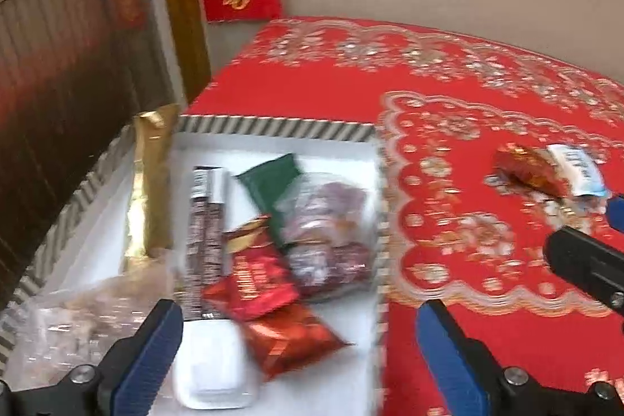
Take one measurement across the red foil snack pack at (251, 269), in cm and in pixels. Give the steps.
Real span ≈ 3.4 cm
Endpoints: (228, 279), (282, 257)
Span in the image = √((282 − 228)² + (279 − 257)²) = 58 px
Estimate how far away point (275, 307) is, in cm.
17.5
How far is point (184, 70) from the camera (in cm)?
65.8
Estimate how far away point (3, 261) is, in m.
0.32
